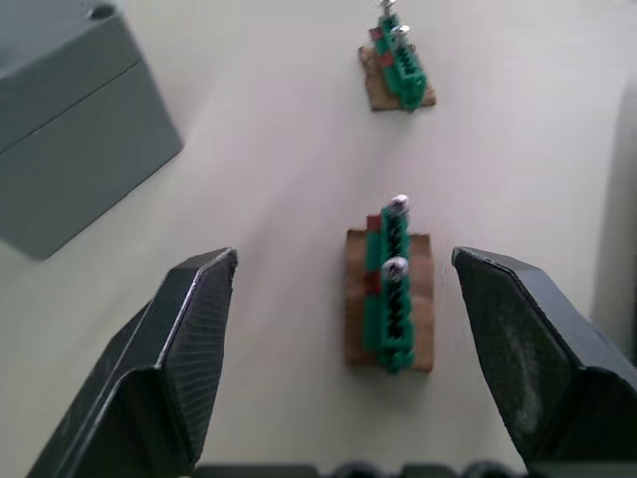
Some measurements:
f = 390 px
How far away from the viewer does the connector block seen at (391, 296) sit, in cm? Depth: 10.2 centimetres.
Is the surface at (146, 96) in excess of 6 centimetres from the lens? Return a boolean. True
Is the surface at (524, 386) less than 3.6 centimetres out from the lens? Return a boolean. False
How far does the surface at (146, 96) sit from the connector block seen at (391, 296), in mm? Straight line: 103 millimetres.
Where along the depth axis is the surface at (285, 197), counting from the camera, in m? It's roughly 0.137 metres from the lens.
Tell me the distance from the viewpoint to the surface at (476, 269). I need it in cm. Somewhere near 9.5 centimetres.
